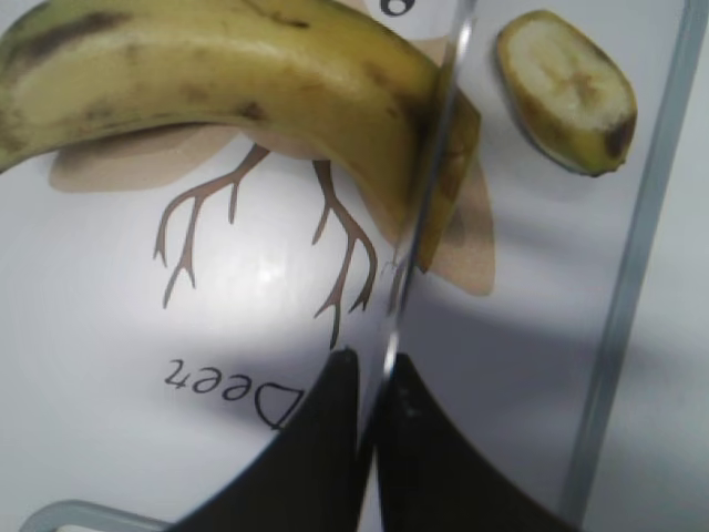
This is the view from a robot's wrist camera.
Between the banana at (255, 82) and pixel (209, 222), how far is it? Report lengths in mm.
It comes to 54 millimetres.
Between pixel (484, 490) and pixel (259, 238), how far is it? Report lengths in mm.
It comes to 116 millimetres.
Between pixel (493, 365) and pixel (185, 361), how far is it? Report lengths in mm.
It comes to 97 millimetres.
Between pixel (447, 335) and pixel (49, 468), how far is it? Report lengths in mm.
It comes to 132 millimetres.
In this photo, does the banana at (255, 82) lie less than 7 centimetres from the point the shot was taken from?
no
